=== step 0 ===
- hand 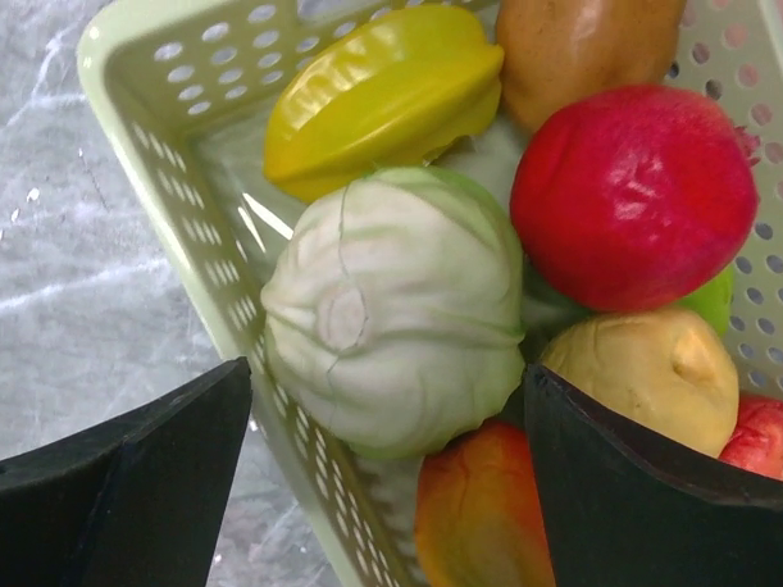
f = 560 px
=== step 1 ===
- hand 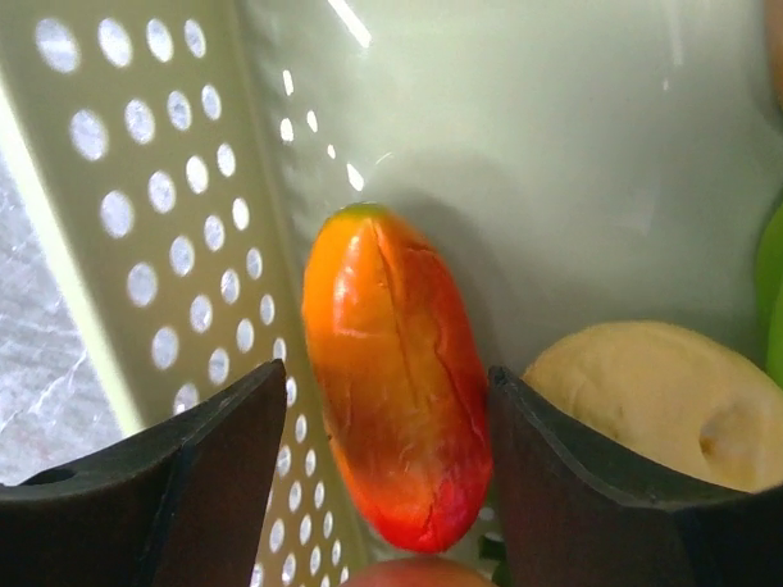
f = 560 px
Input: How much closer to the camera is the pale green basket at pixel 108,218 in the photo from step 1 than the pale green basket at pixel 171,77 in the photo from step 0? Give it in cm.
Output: 7.2 cm
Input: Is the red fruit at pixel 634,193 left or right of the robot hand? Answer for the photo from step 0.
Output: Right
